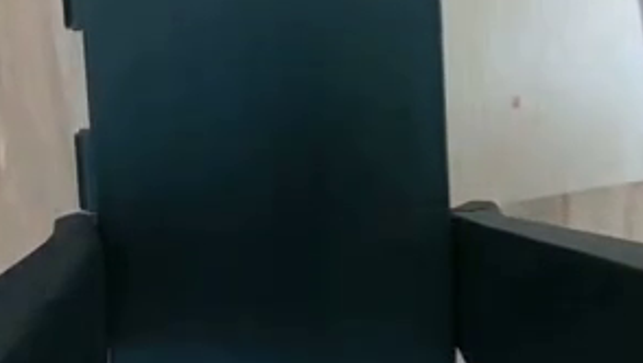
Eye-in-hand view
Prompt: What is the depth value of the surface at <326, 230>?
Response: Around 9.6 cm.

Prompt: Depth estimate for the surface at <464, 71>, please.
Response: Close to 15.0 cm.

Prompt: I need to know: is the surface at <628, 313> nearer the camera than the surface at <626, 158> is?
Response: Yes

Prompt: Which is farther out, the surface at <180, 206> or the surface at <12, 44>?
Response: I'd go with the surface at <12, 44>.

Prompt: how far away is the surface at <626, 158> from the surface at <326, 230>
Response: roughly 8.3 cm

